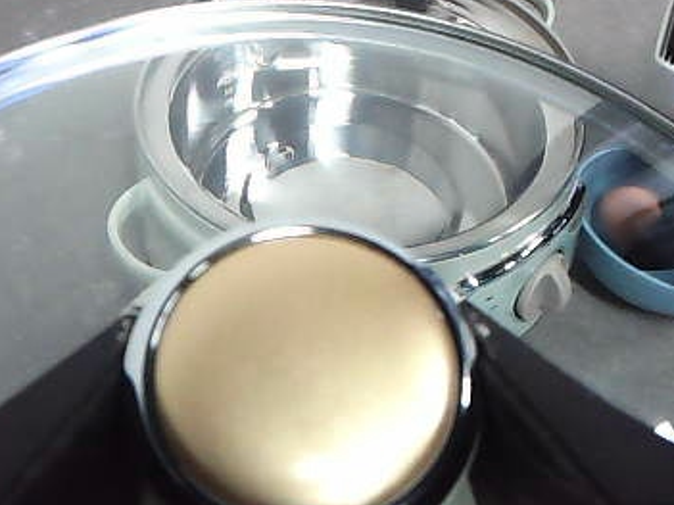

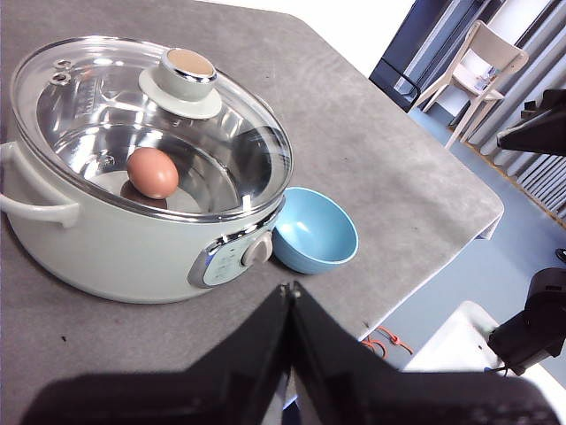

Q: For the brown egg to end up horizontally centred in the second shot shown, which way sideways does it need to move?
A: right
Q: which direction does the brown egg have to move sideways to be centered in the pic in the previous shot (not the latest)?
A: left
